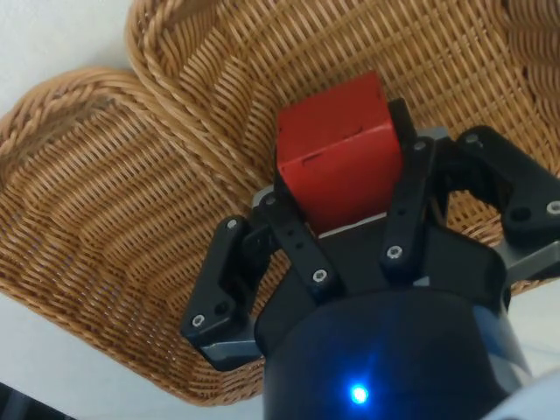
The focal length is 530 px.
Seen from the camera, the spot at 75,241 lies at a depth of 411 millimetres.
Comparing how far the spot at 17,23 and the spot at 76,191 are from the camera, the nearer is the spot at 17,23.
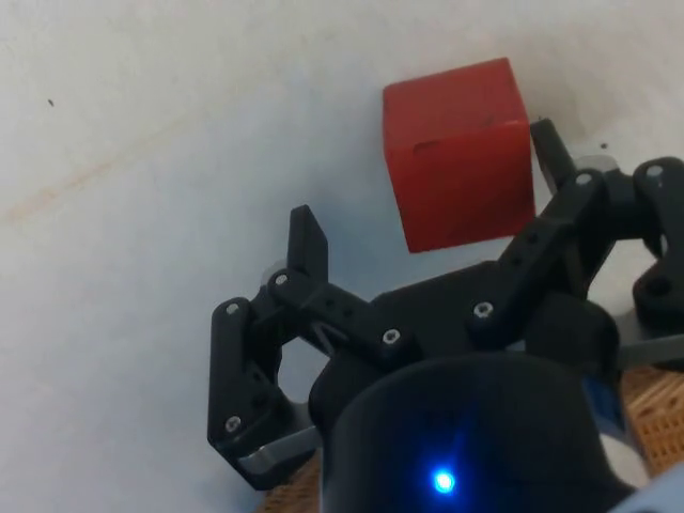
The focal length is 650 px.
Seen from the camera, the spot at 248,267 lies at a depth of 325 millimetres.
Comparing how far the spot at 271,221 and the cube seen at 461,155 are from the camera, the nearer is the cube seen at 461,155.
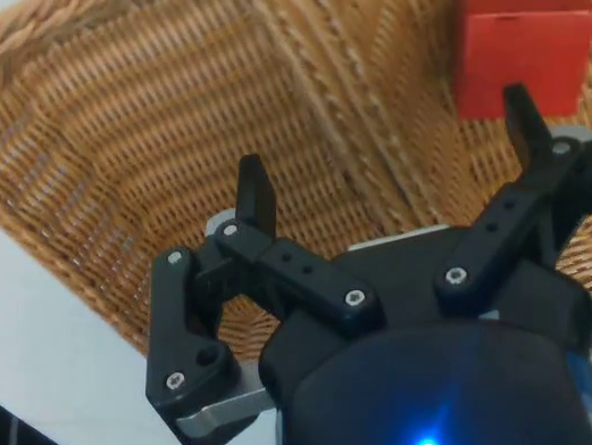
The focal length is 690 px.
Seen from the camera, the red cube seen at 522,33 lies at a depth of 276 millimetres.
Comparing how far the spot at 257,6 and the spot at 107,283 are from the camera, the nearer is the spot at 257,6.
